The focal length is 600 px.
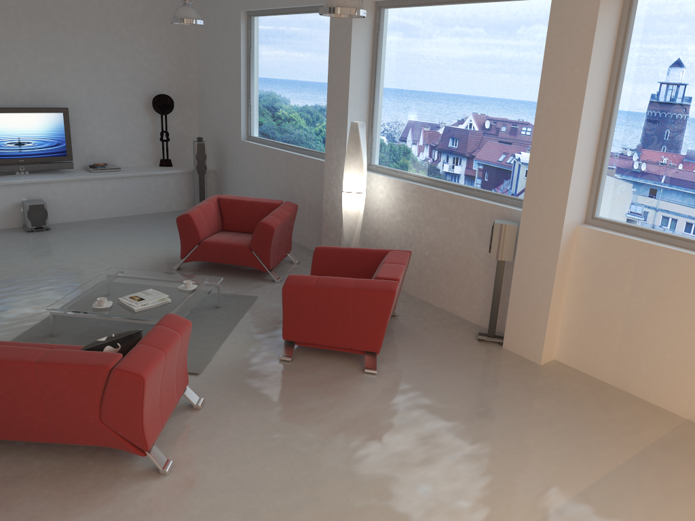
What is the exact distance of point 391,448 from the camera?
3.87m

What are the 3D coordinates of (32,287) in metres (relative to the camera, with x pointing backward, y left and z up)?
(-6.18, 3.23, -0.28)

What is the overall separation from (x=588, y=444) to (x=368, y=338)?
5.75 ft

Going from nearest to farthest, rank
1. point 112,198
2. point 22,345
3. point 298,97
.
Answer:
point 22,345 < point 298,97 < point 112,198

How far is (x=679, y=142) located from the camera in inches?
168

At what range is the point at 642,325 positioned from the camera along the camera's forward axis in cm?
454

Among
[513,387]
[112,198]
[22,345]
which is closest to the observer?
[22,345]

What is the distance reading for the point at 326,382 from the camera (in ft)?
15.2

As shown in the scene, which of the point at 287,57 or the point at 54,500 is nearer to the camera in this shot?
the point at 54,500

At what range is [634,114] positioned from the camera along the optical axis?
4.48 m

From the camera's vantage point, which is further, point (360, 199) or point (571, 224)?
point (360, 199)

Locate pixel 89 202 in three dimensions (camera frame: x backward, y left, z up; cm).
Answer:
(-876, 376, 84)

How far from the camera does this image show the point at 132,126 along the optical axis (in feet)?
30.9

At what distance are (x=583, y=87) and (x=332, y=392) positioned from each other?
2916 mm

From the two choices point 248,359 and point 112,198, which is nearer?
point 248,359

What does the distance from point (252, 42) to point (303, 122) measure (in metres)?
1.68

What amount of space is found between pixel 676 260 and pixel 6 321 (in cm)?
552

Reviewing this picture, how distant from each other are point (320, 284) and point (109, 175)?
5.37m

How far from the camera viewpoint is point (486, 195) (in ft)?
18.5

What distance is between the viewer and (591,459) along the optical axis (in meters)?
3.86

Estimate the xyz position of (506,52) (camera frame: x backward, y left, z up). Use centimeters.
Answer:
(-527, -139, 182)

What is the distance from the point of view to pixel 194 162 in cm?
935

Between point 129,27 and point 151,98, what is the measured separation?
1060mm
